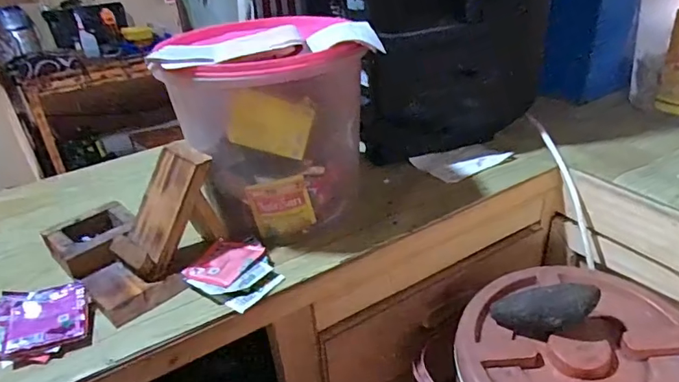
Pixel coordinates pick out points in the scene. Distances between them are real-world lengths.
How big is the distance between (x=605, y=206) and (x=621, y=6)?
404 millimetres

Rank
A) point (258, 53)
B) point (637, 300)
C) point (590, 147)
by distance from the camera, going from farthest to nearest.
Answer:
point (590, 147)
point (637, 300)
point (258, 53)

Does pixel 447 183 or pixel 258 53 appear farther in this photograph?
pixel 447 183

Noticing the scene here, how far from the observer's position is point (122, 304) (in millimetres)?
538

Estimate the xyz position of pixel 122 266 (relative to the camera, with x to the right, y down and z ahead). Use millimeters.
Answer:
(-260, 91, 592)

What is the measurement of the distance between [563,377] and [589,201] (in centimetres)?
28.5

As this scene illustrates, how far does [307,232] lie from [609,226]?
0.436 metres

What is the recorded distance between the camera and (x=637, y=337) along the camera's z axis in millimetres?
556

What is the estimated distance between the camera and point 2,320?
534mm

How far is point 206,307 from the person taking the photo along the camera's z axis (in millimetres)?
547

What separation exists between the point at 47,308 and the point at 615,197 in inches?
28.67

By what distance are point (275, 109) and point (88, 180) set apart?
1.595 ft

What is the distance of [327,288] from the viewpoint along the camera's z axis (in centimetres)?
59.7

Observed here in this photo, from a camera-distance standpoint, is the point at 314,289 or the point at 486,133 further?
the point at 486,133

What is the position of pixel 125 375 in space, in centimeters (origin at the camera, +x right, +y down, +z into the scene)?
(-21.9, 19.0, 50.3)

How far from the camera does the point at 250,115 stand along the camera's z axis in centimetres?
55.3

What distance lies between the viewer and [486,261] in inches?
28.65

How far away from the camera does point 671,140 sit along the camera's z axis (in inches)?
31.77

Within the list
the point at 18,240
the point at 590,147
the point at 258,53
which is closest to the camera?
the point at 258,53

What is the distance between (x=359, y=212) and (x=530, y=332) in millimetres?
267

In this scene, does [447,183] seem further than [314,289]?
Yes

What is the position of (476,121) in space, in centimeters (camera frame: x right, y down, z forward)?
(22.5, -11.4, 80.5)

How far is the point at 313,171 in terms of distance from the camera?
599 millimetres
